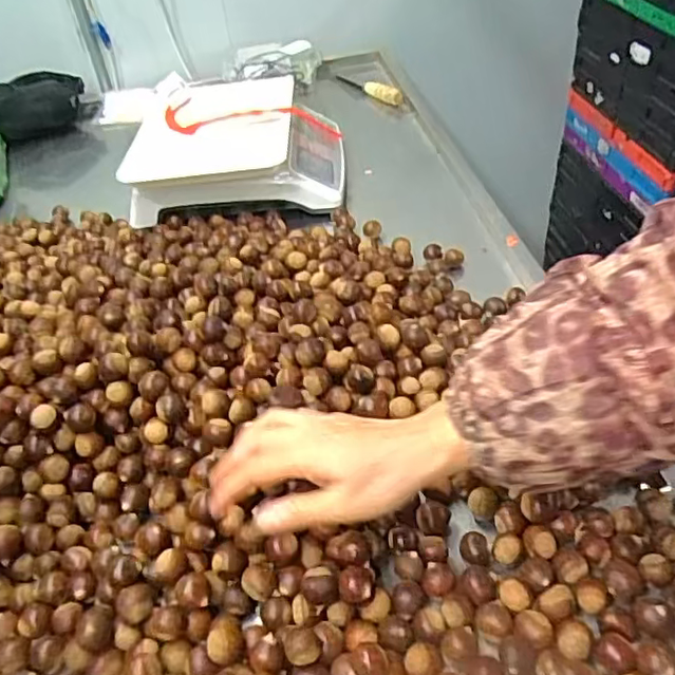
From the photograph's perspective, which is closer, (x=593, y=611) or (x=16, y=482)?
(x=593, y=611)

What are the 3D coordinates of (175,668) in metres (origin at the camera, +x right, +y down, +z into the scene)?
(-0.103, 0.209, 0.414)

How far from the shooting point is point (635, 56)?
1.080m

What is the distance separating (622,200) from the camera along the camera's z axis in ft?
4.027

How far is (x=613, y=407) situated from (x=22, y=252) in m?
0.678

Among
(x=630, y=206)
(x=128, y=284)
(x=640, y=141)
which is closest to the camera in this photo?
(x=128, y=284)

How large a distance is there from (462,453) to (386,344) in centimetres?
19.9

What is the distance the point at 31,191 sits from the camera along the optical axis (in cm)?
108.9

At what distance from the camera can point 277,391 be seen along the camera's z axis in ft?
1.727

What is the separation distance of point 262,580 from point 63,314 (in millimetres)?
330

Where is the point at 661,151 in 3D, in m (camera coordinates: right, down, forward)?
(0.529, -0.305, 1.046)

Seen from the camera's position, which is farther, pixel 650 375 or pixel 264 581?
pixel 264 581

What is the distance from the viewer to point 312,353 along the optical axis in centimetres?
54.6

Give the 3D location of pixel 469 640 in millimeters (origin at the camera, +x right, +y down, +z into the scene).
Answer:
(81, 187, 408)

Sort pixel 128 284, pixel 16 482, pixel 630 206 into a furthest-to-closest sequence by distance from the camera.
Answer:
1. pixel 630 206
2. pixel 128 284
3. pixel 16 482

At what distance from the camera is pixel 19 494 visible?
1.632ft

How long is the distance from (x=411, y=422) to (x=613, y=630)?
17.3 cm

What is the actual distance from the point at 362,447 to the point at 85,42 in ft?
3.311

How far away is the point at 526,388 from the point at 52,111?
3.339 ft

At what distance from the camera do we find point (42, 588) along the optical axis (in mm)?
458

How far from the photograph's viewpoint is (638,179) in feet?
3.729

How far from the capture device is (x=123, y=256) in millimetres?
736

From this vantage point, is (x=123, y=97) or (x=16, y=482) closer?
(x=16, y=482)
